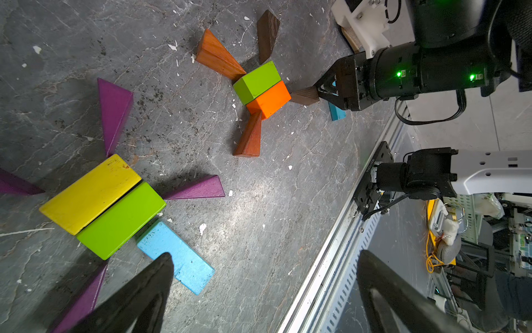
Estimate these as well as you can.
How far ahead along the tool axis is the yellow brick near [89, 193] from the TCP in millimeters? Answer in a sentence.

Ignoring sideways offset, the yellow brick near [89, 193] is ahead of the fingertips along the gripper's pointing direction by 59mm.

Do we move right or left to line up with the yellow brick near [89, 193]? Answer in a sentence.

In the photo, the yellow brick near [89, 193] is found to the left of the gripper.

